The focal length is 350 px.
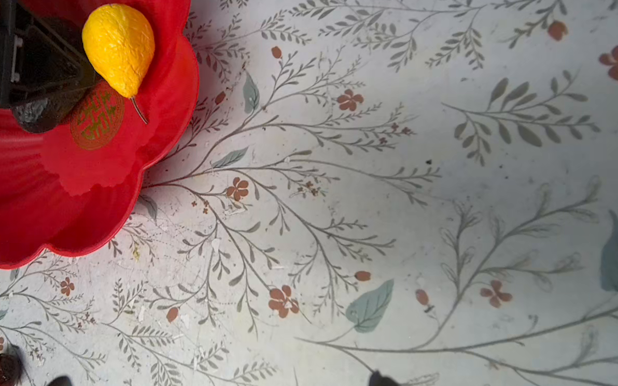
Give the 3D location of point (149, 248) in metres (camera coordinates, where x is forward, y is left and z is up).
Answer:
(0.240, 0.119, -0.039)

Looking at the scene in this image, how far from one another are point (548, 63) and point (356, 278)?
147 millimetres

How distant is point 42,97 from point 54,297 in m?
0.151

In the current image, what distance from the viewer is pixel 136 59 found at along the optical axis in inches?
9.24

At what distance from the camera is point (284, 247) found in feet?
0.736

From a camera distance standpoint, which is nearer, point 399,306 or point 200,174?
point 399,306

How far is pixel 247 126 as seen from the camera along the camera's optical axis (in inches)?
9.65

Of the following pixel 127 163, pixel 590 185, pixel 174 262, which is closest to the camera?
pixel 590 185

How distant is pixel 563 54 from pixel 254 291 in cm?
20.8

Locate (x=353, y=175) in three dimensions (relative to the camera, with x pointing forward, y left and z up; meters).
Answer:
(0.227, -0.024, 0.010)

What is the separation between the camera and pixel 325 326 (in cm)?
21.2

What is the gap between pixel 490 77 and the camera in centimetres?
22.5

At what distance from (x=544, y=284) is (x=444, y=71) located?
0.385 ft

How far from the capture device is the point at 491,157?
21.6 cm

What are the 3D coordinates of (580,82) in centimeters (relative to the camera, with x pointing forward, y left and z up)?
(21.7, -13.3, 5.3)

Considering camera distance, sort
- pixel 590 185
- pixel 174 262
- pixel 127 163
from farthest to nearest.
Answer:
pixel 127 163 > pixel 174 262 > pixel 590 185

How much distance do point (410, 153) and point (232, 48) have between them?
0.478 feet

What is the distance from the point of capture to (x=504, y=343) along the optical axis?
198 mm

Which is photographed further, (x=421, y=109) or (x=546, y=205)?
(x=421, y=109)

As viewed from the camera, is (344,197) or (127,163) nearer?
(344,197)

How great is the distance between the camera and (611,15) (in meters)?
0.222

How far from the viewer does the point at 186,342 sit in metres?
0.222

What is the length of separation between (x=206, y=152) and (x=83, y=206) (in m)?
0.107
